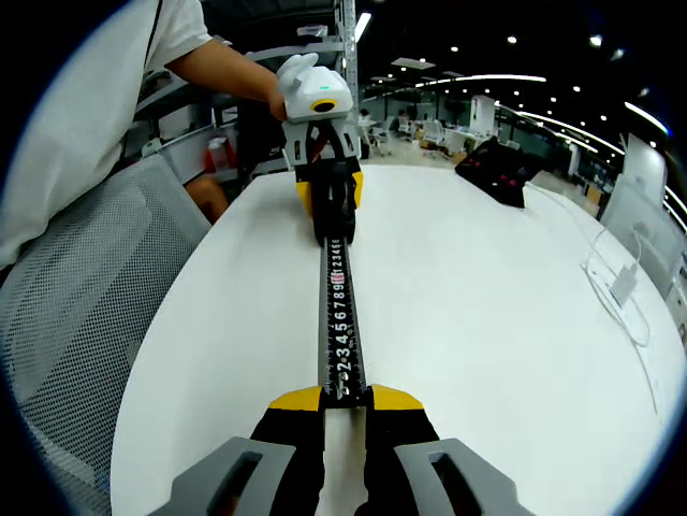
Input: What's the distance from my viewpoint to the spot at pixel x=160, y=319?
Output: Approximately 16.7 centimetres.
Input: What's the distance from my viewpoint to the spot at pixel x=413, y=115?
Output: Approximately 434.5 centimetres.
Input: What's the distance from my viewpoint to the blade at x=340, y=324?
Output: Approximately 15.1 centimetres.
